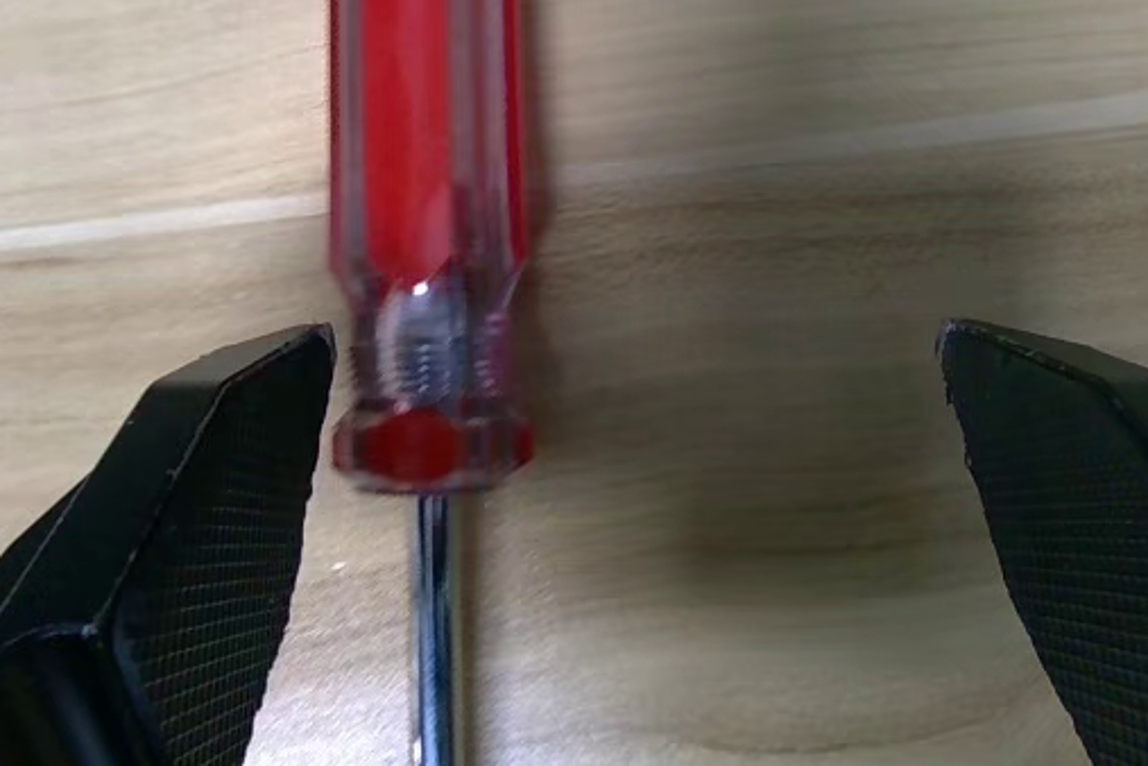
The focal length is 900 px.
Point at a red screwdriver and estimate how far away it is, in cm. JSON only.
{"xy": [417, 162], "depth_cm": 10.6}
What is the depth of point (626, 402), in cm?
11.5
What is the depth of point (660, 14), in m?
0.12
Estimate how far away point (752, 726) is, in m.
0.11
